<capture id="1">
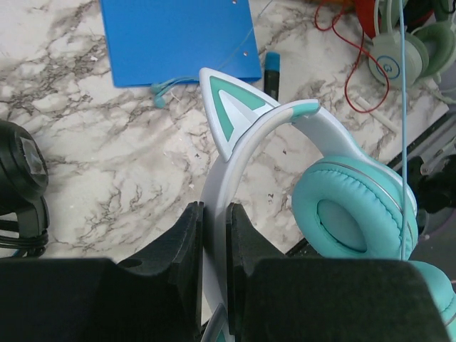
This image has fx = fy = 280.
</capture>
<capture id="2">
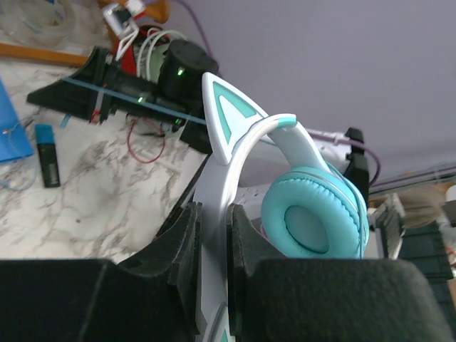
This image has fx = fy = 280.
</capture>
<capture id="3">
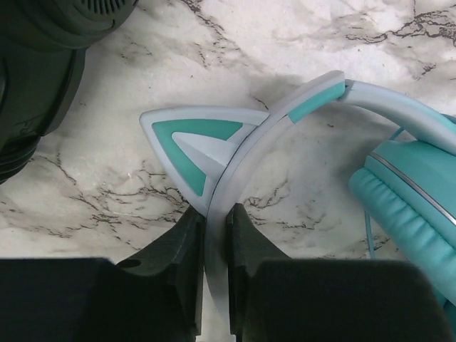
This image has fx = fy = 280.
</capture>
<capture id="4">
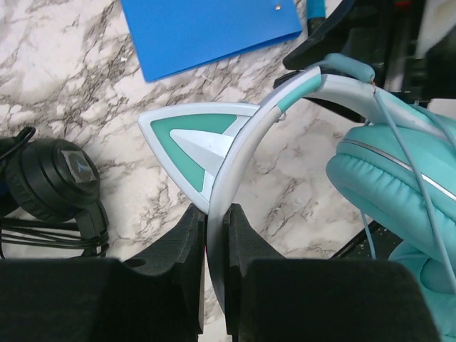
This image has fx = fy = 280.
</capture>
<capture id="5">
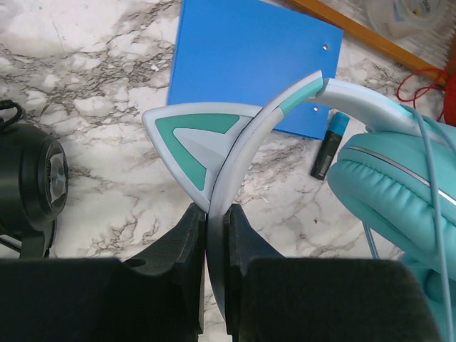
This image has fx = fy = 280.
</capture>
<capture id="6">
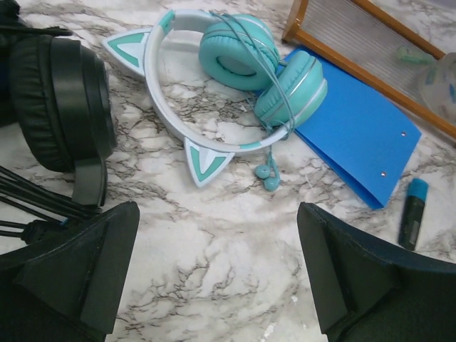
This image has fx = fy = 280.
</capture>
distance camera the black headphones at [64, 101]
6.9 inches
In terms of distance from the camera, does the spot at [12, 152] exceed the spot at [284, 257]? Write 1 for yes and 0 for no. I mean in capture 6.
0
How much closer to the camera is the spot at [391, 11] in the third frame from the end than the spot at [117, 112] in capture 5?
7.4 inches
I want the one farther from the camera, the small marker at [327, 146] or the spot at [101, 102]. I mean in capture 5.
the small marker at [327, 146]
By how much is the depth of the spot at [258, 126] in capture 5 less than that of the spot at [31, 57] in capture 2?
13.4 inches
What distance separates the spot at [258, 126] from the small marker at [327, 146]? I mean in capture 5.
12.8 inches
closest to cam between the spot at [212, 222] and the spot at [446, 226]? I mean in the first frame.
the spot at [212, 222]
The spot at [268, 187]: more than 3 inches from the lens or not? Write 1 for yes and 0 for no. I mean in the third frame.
1
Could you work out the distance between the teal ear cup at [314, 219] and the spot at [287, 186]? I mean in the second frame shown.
1.3 inches
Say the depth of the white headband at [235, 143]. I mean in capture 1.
5.8 inches
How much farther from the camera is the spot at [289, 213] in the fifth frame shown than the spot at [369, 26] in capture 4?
10.1 inches
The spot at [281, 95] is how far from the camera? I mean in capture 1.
19.2 inches
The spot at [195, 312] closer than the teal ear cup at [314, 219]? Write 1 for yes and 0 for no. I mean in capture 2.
1
